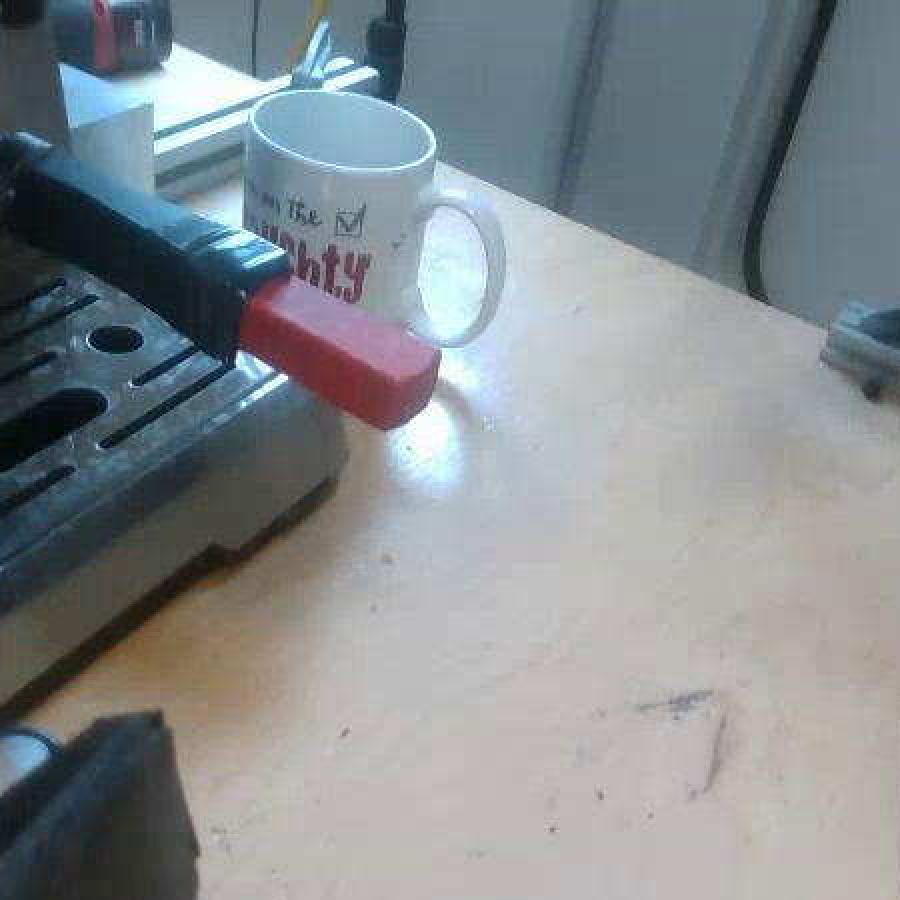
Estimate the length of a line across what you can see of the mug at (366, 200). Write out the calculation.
Physical size ~ 12.1 cm
Opposite edges: (246, 140), (505, 270)
Apparent size = sqrt((505 - 246)**2 + (270 - 140)**2) = 290 px
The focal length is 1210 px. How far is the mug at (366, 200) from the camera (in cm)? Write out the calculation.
Depth = focal length * physical size / apparent size = 1210 * 12.1 / 290 = 50.5 cm
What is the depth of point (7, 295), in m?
0.44
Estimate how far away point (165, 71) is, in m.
0.76
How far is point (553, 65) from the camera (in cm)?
139.0
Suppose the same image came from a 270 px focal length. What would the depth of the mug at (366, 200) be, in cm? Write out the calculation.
Depth = focal length * physical size / apparent size = 270 * 12.1 / 290 = 11.3 cm
